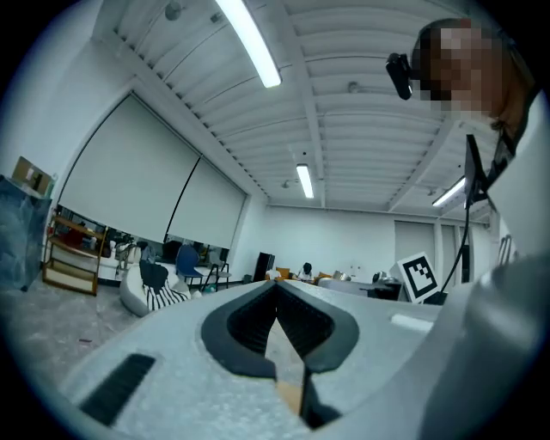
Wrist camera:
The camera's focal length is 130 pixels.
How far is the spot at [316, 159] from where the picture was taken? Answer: Around 2.07 m
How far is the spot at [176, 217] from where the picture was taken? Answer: Around 1.99 m
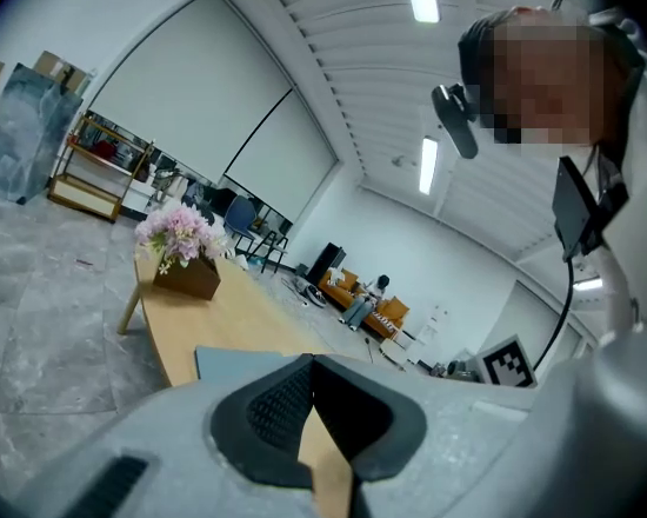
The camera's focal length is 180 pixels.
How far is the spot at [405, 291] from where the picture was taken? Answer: Around 3.44 m
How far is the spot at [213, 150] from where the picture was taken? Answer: Around 1.73 m
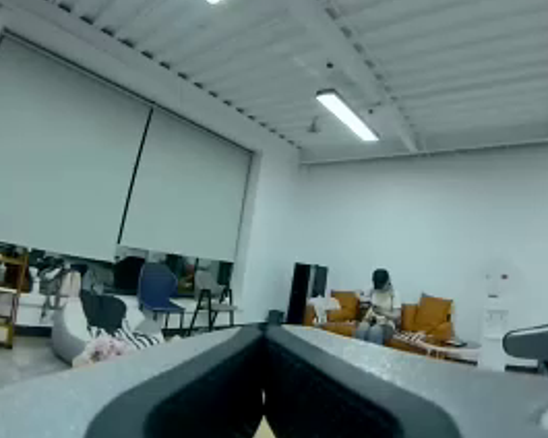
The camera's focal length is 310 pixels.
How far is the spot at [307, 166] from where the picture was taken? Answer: Around 5.28 m
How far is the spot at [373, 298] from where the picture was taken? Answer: Around 3.53 m
